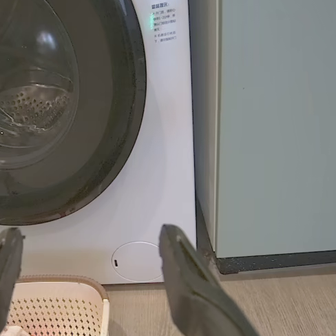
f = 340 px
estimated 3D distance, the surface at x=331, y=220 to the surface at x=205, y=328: 65.5 cm.
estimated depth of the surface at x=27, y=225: 56.1 cm.
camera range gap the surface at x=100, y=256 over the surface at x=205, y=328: 58.9 cm.
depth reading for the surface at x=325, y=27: 49.7 cm.
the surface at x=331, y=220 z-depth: 66.2 cm.
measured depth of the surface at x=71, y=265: 66.6 cm.
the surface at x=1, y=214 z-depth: 54.4 cm.
